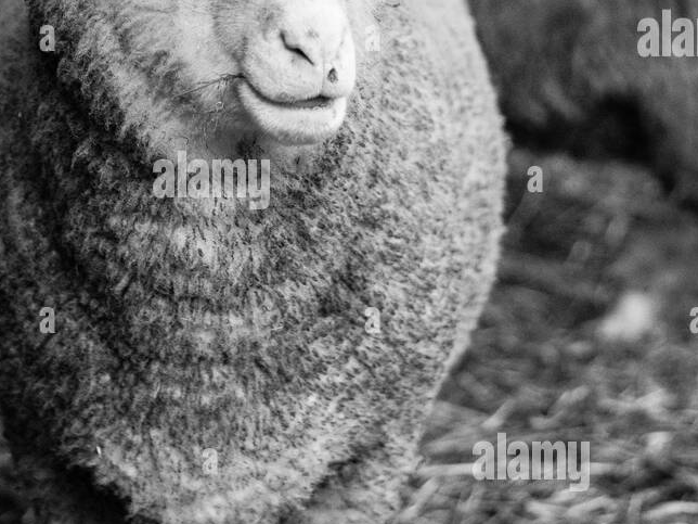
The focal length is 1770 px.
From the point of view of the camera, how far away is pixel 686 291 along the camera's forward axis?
5302 mm

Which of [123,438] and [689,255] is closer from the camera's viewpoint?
[123,438]

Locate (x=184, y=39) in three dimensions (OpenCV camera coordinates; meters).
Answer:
(-0.23, -0.32, 2.52)

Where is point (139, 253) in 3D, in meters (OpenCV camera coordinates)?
(-0.32, -0.01, 2.72)

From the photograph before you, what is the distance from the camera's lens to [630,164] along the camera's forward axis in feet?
16.9

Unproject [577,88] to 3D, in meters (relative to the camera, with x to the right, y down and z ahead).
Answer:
(0.62, -0.47, 4.86)

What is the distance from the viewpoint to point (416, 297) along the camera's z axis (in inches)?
117

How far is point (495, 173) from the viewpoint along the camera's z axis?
135 inches

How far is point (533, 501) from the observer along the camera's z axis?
434 centimetres

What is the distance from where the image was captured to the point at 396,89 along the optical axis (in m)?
2.95

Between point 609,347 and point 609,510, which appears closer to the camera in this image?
point 609,510

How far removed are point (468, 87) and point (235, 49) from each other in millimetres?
970

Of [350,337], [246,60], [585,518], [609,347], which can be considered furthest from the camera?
[609,347]

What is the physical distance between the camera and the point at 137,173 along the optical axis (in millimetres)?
2690

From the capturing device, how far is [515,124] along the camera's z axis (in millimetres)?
4967

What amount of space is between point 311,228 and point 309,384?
0.27 m

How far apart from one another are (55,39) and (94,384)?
0.56 metres

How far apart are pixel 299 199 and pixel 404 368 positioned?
41cm

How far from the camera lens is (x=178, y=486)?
2879 mm

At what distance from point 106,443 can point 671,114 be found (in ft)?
8.05

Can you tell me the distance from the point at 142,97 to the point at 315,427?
65 centimetres

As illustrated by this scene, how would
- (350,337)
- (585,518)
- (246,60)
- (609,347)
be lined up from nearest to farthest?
(246,60)
(350,337)
(585,518)
(609,347)

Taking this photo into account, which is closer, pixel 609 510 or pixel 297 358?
pixel 297 358
